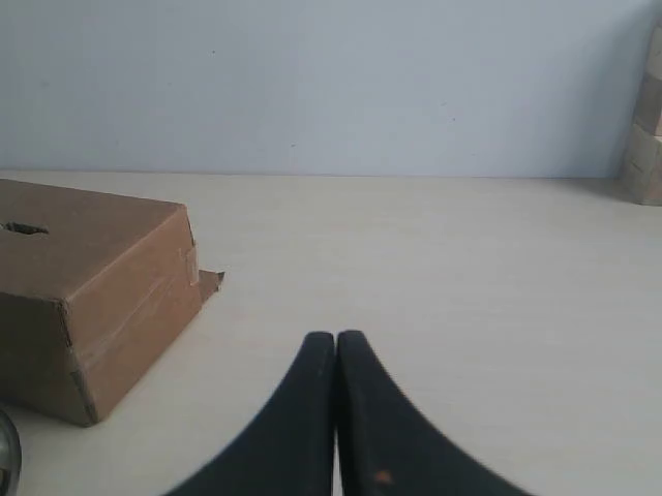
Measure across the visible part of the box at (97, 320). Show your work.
Physical size ≈ 17.3 cm
Endpoints: (83, 425), (115, 196)
Apparent size = √((115 - 83)² + (425 - 196)²) = 231 px
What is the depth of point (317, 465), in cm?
6.7
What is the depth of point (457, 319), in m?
0.440
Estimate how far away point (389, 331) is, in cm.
43.0
